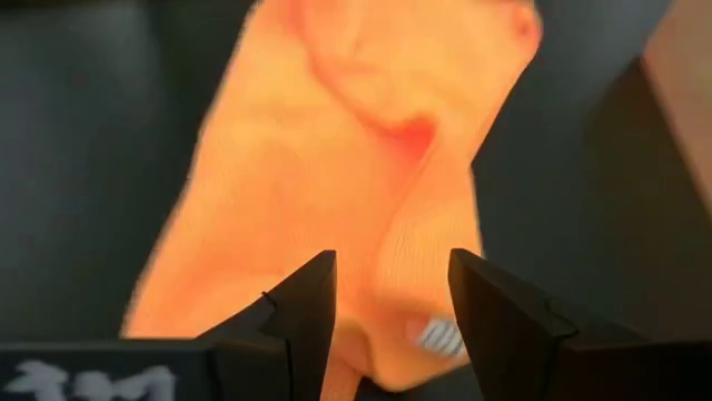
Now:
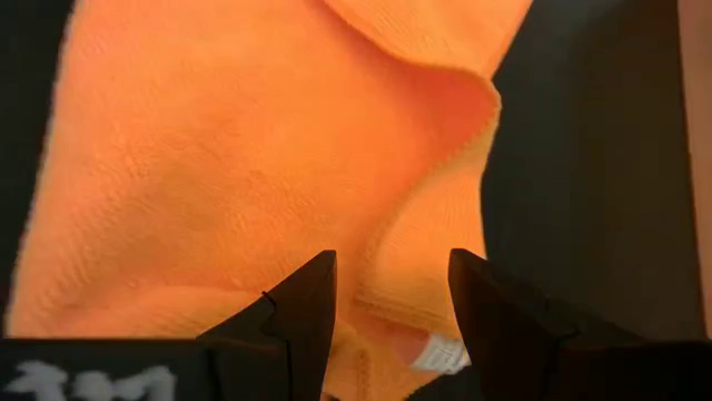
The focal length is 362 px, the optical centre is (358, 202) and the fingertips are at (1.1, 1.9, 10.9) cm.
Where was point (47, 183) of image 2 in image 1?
[173, 216]
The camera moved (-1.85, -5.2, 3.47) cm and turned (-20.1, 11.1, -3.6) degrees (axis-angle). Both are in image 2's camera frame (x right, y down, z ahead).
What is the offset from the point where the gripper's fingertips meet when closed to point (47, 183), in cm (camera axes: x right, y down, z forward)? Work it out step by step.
Match in image 1: (173, 216)
Lens distortion: small
With the camera's turn undone = (173, 216) rotated by (20.1, -11.1, 3.6) degrees = (61, 61)
Parallax in y = 61 - 183 = -122 px
Pixels from centre = 61 - 202 = -141 px
Depth = (focal length * move down - pixels from centre * move ahead) / parallax = (362 * (-5.2) - (-141) * 3.47) / (-122) = (-1882.4 - (-489.27)) / (-122) = -1393.13 / (-122) = 11.4 cm
Right of the camera = (x - centre x) * depth / focal length = (47 - 358) * 11.4 / 362 = -9.8 cm
Down from the camera = (y - centre y) * depth / focal length = (183 - 202) * 11.4 / 362 = -0.6 cm
Offset = (right, down, depth) - fingertips = (-9.8, -0.6, 11.4) - (1.1, 1.9, 10.9) = (-10.9, -2.5, 0.5) cm
Between the fingers? no
